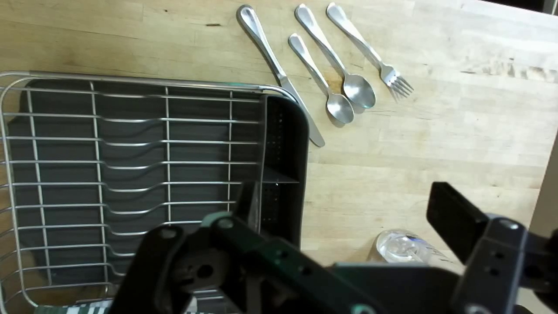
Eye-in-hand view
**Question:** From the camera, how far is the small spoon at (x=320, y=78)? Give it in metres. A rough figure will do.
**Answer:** 0.51 m

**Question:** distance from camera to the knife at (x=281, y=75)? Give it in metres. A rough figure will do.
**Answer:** 0.50 m

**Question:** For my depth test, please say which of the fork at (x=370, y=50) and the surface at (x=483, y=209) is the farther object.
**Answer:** The surface at (x=483, y=209)

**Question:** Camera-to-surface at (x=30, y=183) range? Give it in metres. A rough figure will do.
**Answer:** 0.42 m

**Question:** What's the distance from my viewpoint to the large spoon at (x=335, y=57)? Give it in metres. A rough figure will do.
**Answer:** 0.51 m

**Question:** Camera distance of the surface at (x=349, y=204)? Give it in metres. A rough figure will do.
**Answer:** 0.58 m

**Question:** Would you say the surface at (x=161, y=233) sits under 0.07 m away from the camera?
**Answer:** No

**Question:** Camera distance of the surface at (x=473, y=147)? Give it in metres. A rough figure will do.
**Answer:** 0.61 m

